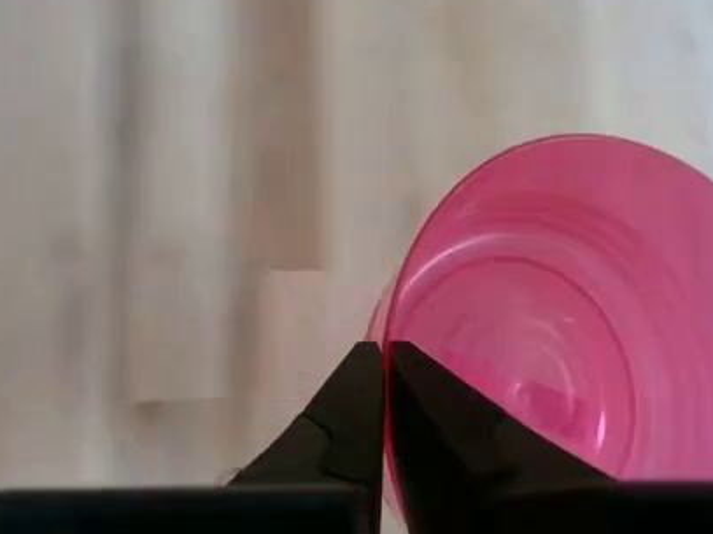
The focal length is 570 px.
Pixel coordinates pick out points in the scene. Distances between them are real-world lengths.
Query: Measure how far the spot at x=465, y=428 and the spot at x=617, y=244 are from each other.
Result: 101 mm
Query: how far between the spot at x=647, y=6 and the spot at x=70, y=209
Result: 292 mm
Query: Between the spot at x=148, y=293 and the spot at x=338, y=156, what's the distance?
Result: 97 mm
Query: which of the spot at x=338, y=156 and the spot at x=617, y=244 does the camera see from farther away
Result: the spot at x=338, y=156
Query: I'd like the distance from the camera to the spot at x=647, y=6.
Result: 297 mm
Query: What's the camera's distance to the spot at x=465, y=428?
Result: 71 mm
